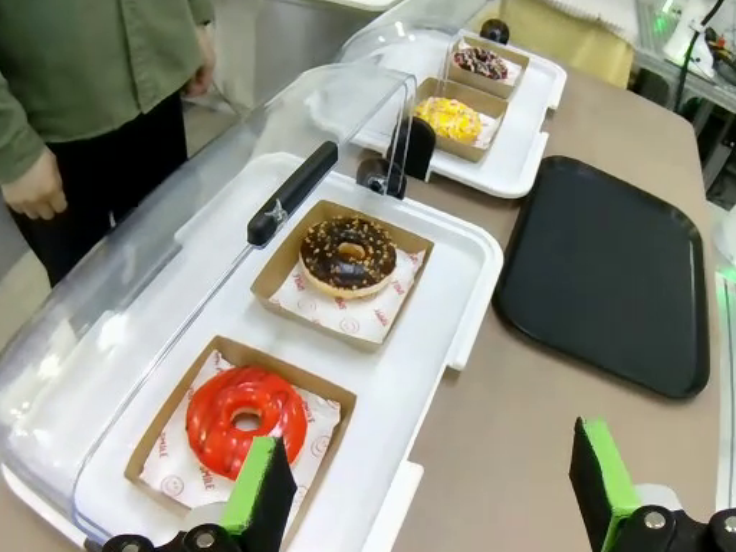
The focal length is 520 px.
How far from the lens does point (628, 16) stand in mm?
1401

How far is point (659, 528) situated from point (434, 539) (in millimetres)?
320

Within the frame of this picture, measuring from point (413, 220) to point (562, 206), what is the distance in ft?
0.720

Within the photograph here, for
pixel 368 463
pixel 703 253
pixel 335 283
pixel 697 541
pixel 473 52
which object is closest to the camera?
pixel 697 541

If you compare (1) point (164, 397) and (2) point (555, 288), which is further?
(2) point (555, 288)

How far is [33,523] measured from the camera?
0.320 meters

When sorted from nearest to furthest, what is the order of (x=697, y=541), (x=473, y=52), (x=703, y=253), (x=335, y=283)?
(x=697, y=541)
(x=335, y=283)
(x=703, y=253)
(x=473, y=52)

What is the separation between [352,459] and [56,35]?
0.541 meters

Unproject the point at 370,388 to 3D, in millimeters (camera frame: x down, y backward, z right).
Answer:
(97, -439, 1)

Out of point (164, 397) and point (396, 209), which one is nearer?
point (164, 397)

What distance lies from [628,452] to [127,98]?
2.291ft

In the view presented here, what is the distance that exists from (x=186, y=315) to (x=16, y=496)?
229 mm

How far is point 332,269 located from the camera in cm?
49.0

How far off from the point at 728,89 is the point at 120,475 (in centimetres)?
178.3

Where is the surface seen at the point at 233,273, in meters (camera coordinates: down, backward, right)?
(-0.003, -0.504, -0.134)

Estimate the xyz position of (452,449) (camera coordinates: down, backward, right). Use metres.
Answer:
(0.145, -0.414, 0.070)

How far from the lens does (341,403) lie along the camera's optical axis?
1.341 ft

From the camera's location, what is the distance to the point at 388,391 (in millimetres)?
439

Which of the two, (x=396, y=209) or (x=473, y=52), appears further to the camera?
(x=473, y=52)

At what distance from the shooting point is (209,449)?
354 mm

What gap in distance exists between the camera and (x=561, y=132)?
783 millimetres

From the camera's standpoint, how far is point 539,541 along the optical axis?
36.4cm

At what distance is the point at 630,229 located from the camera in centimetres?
63.3
